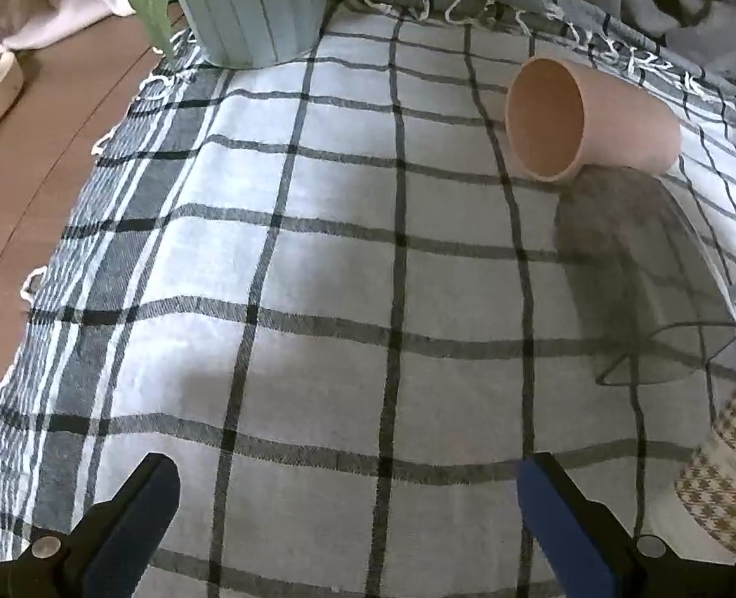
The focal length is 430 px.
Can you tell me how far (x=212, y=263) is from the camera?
0.620ft

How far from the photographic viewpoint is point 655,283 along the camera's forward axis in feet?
0.45

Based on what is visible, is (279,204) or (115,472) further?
(279,204)

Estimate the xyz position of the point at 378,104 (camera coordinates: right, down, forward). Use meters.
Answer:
(0.008, -0.126, 0.259)

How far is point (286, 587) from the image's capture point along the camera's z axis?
12.9cm

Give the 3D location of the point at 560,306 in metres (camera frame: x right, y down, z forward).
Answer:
(0.093, 0.002, 0.194)

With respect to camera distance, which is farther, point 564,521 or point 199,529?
point 199,529

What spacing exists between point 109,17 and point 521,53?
0.45 meters

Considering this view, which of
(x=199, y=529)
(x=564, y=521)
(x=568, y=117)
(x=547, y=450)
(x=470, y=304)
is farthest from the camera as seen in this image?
(x=568, y=117)

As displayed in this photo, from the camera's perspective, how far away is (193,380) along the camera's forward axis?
16.3cm

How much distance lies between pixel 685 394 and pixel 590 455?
0.07m

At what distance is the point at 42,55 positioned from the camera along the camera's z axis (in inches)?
12.85

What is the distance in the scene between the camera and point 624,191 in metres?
0.17

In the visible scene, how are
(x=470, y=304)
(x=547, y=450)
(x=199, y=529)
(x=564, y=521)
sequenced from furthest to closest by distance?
(x=470, y=304) > (x=547, y=450) > (x=199, y=529) > (x=564, y=521)

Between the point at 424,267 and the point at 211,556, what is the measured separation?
0.15m

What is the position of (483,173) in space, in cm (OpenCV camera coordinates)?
(6.6, -7.2, 23.4)

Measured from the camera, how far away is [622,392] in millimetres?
174

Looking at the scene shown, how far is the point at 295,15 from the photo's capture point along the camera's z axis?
25.0 centimetres

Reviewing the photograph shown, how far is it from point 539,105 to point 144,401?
266mm

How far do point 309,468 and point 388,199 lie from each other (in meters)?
0.14

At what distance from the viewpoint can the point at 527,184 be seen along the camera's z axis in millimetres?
234

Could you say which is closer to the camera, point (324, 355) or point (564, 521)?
point (564, 521)

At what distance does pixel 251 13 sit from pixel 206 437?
256mm
